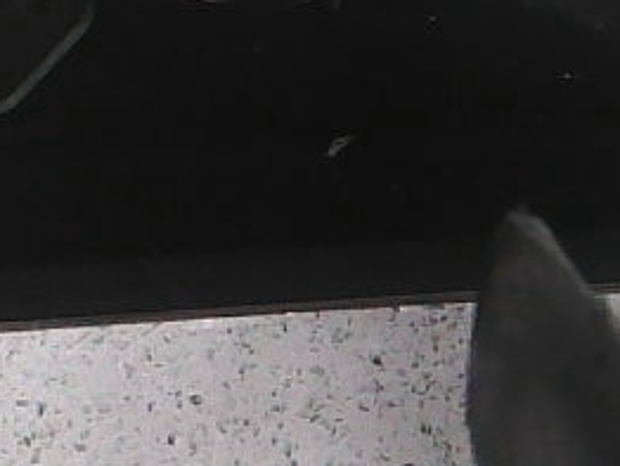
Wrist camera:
What's the range from the camera to the spot at (308, 254)? Give it in m. No need to be exact. Leave out the unit.

0.31

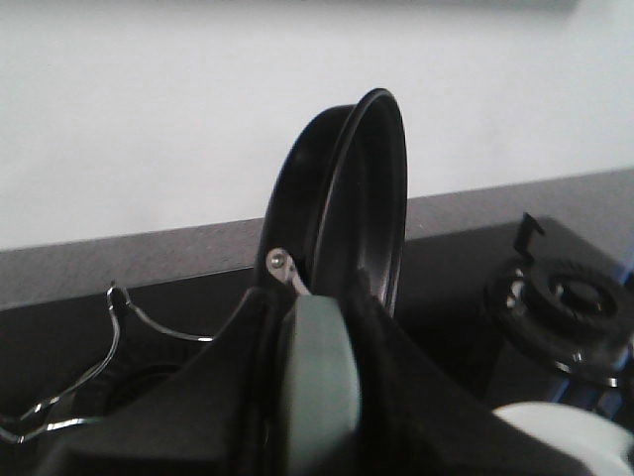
What's the range from the camera to the spot at (66, 270)? Give it in m. No need to be exact. Leave out the unit.

0.52

